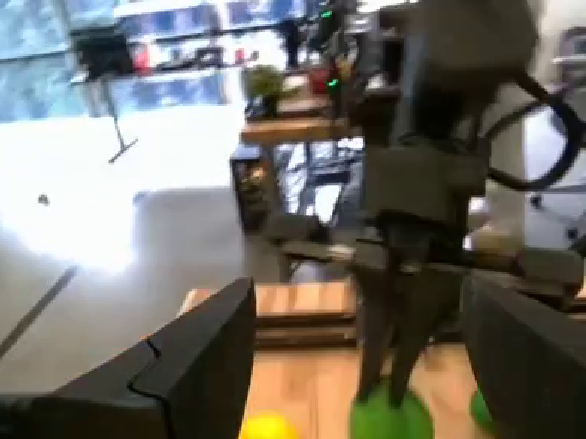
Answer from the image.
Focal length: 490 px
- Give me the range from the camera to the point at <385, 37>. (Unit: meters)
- 0.329 m
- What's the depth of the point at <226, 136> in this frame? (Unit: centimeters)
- 491.0 cm
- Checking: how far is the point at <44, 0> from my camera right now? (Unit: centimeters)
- 424.9 cm
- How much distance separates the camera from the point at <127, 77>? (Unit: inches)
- 178.2 in
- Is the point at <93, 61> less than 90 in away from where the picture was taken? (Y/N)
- N
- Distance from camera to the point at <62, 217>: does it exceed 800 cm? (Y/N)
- N
